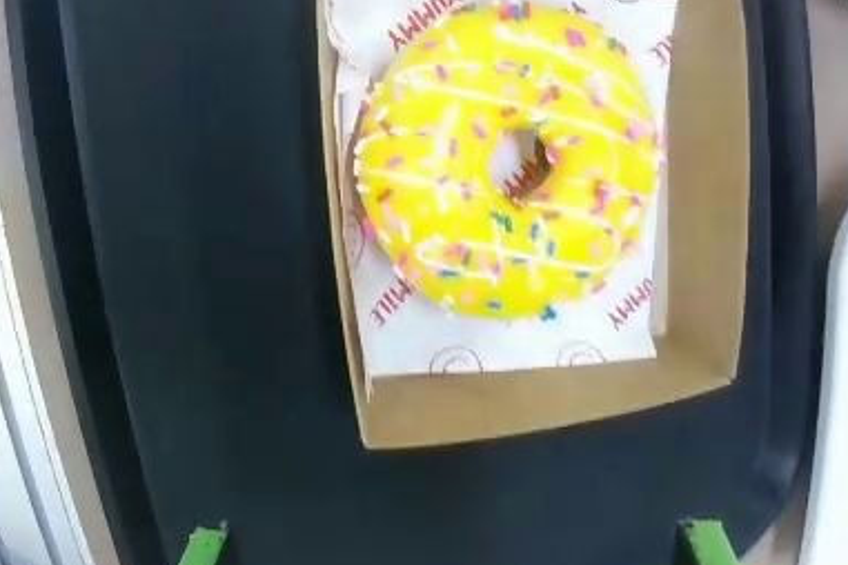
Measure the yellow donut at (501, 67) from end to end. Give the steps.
Physical span ~ 8.8 cm
Opposite edges: (507, 5), (507, 316)
Span in pixels = 316 - 5 = 311 px
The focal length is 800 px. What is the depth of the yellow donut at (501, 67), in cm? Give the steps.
Depth = focal length * physical span / span in pixels = 800 * 8.8 / 311 = 22.6 cm
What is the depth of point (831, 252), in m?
0.299
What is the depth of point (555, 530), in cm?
29.4
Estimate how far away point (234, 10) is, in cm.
22.7
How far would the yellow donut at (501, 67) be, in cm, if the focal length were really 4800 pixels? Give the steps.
Depth = focal length * physical span / span in pixels = 4800 * 8.8 / 311 = 135.8 cm
